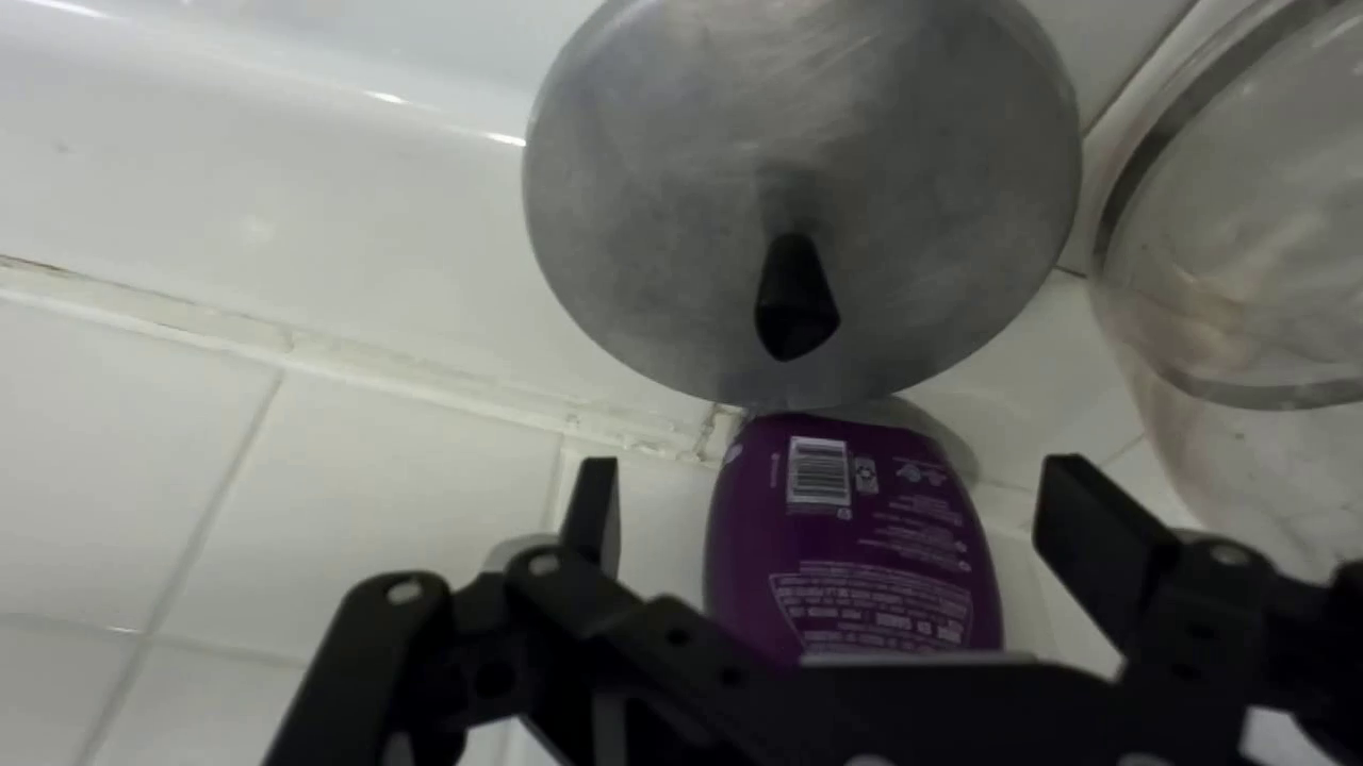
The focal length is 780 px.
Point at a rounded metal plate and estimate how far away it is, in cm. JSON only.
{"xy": [858, 123], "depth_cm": 19.6}
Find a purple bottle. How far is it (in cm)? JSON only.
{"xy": [849, 567], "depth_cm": 25.1}
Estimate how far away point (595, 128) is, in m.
0.20
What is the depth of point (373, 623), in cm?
10.0
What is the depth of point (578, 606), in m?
0.10
